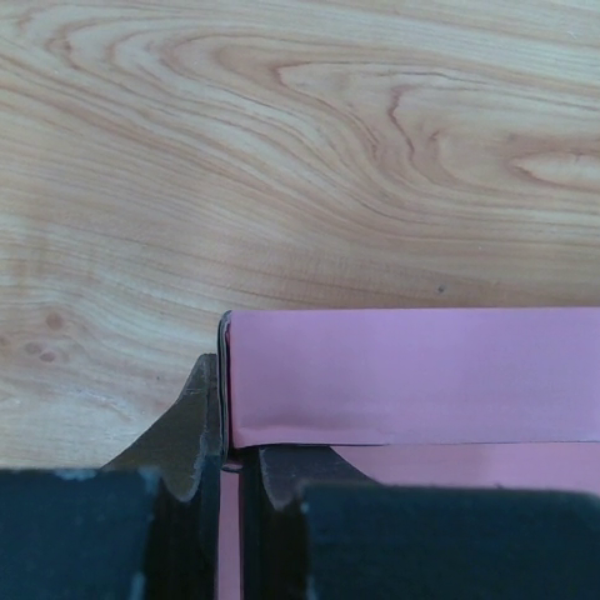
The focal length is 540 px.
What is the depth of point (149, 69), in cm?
17.9
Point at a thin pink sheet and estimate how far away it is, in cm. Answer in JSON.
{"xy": [428, 375], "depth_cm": 8.7}
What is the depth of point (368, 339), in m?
0.09
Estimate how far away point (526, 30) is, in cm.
18.1
